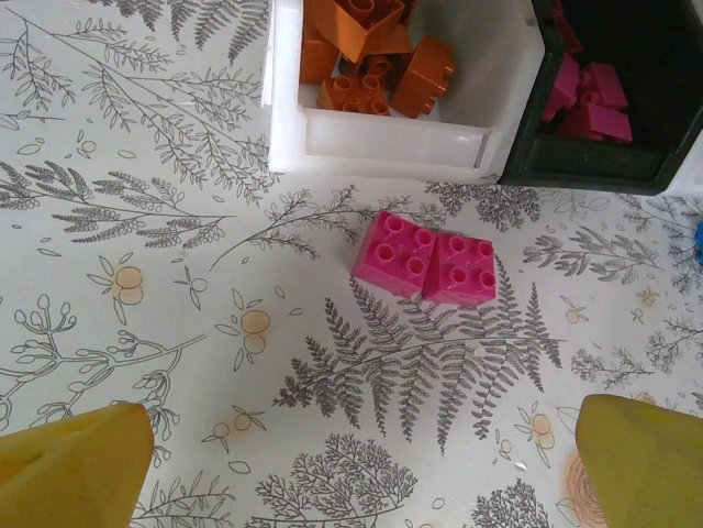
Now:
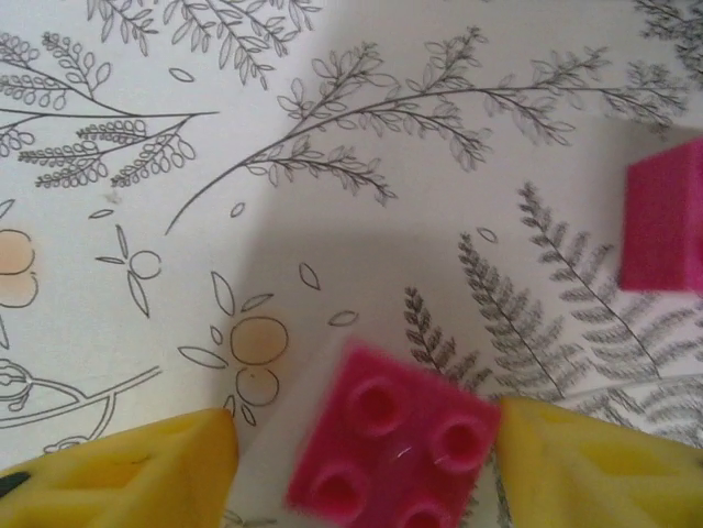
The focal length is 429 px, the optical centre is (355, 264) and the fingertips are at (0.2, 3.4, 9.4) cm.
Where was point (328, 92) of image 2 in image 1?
[287, 209]
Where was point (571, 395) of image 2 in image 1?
[405, 348]
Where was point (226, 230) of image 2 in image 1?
[239, 269]
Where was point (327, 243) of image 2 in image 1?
[288, 277]
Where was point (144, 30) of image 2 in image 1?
[201, 178]
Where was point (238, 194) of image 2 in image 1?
[245, 253]
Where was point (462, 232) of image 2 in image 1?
[350, 273]
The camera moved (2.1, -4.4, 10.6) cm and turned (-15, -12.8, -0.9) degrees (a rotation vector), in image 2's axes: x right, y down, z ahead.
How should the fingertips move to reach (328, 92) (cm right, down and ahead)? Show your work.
In image 1: (287, 209)
Lens distortion: small
Without the rotation = (287, 209) rotated by (15, 12.8, 0.9) degrees = (384, 88)
Disparity in x = 384 - 328 = 56 px
Pixels from centre = 384 - 355 = 29 px
Depth = (focal length × move right - pixels from centre × move ahead) / disparity = (429 × 2.1 - 29 × 10.6) / 56 = (900.9 - 307.4) / 56 = 593.5 / 56 = 10.6 cm
Right of the camera = (x - centre x) × depth / focal length = (328 - 355) × 10.6 / 429 = -0.7 cm
Down from the camera = (y - centre y) × depth / focal length = (92 - 264) × 10.6 / 429 = -4.2 cm
From the fingertips = (right, down, depth) - fingertips = (-0.7, -4.2, 10.6) - (0.2, 3.4, 9.4) = (-0.9, -7.6, 1.2) cm
Between the fingers? no
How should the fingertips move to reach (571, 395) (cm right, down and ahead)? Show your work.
In image 1: (405, 348)
Lens distortion: small
Without the rotation = (405, 348) rotated by (15, 12.8, 0.9) degrees = (505, 237)
Disparity in y = 237 - 395 = -158 px
Pixels from centre = 237 - 264 = -27 px
Depth = (focal length × move down - pixels from centre × move ahead) / disparity = (429 × (-4.4) - (-27) × 10.6) / (-158) = (-1887.6 - (-286.2)) / (-158) = -1601.4 / (-158) = 10.1 cm
Right of the camera = (x - centre x) × depth / focal length = (571 - 355) × 10.1 / 429 = 5.1 cm
Down from the camera = (y - centre y) × depth / focal length = (395 - 264) × 10.1 / 429 = 3.1 cm
From the fingertips = (right, down, depth) - fingertips = (5.1, 3.1, 10.1) - (0.2, 3.4, 9.4) = (4.9, -0.3, 0.7) cm
Between the fingers? maybe
